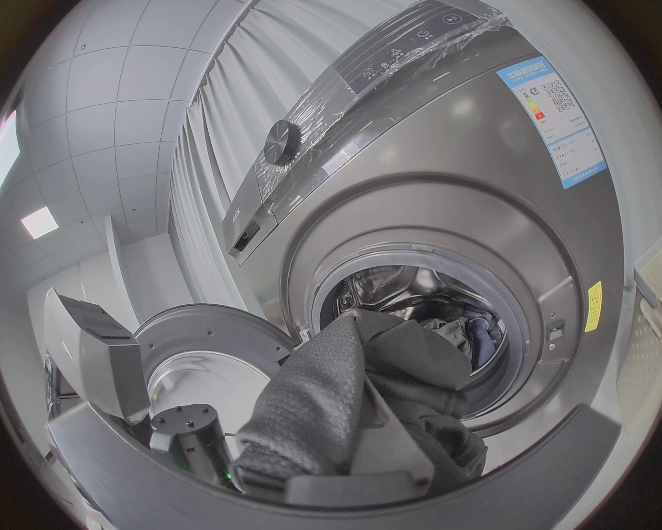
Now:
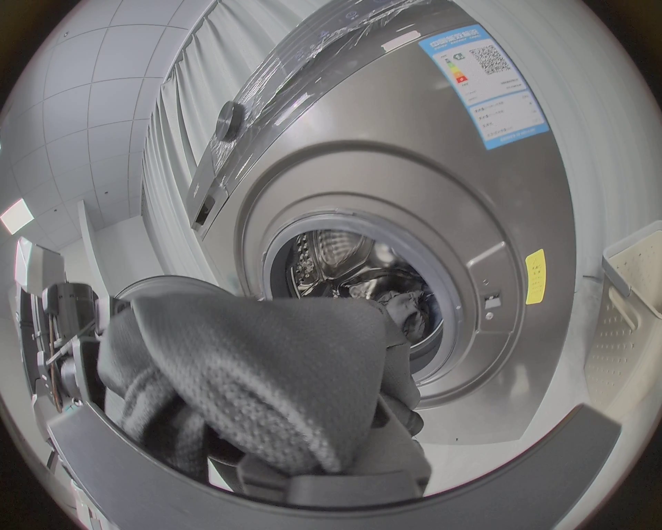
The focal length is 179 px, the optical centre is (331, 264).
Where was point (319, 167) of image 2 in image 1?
[392, 198]
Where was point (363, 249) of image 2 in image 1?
[405, 275]
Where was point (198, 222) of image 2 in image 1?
[236, 247]
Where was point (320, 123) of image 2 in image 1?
[397, 151]
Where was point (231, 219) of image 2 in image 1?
[279, 248]
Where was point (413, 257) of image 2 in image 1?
[490, 293]
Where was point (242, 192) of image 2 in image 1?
[295, 221]
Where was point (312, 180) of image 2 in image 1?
[382, 211]
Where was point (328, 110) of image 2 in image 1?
[406, 138]
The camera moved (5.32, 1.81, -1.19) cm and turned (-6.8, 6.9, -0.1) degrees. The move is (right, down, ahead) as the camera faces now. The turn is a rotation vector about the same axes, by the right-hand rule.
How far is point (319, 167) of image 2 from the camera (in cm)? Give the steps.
Same point in image 1: (392, 198)
Lens distortion: too large to triangulate
Depth by eye ~ 17.7 cm
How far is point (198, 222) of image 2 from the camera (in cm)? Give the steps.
Same point in image 1: (236, 247)
Lens distortion: too large to triangulate
Depth by eye ~ 34.4 cm
